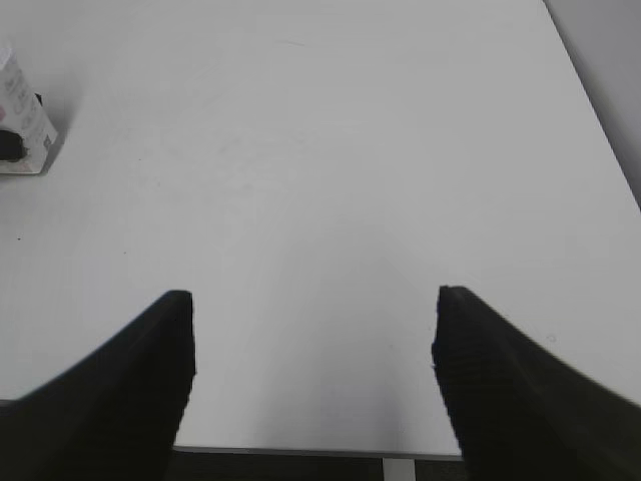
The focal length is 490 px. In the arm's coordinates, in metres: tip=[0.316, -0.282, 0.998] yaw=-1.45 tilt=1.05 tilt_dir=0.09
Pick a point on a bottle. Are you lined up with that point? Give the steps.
Bottle: at (21, 120)
Going straight down, the gripper lands at: (294, 478)
Error right in the image: about -0.223 m
Error up in the image: about 0.252 m
Image right, in the arm's axes = (cos(yaw), sin(yaw)) = (cos(-1.45), sin(-1.45)) = (0.121, -0.993)
Image up, in the arm's axes = (-sin(yaw), cos(yaw)) = (0.993, 0.121)
Move = error right * image right + error up * image up = -0.223 * (0.121, -0.993) + 0.252 * (0.993, 0.121) = (0.223, 0.252) m
Goal = tip + move = (0.316, -0.282) + (0.223, 0.252) = (0.539, -0.030) m
Distance to move = sqrt(0.223^2 + 0.252^2) = 0.337 m
Lined up (within 0.02 m)? 0.337 >= 0.02, so no
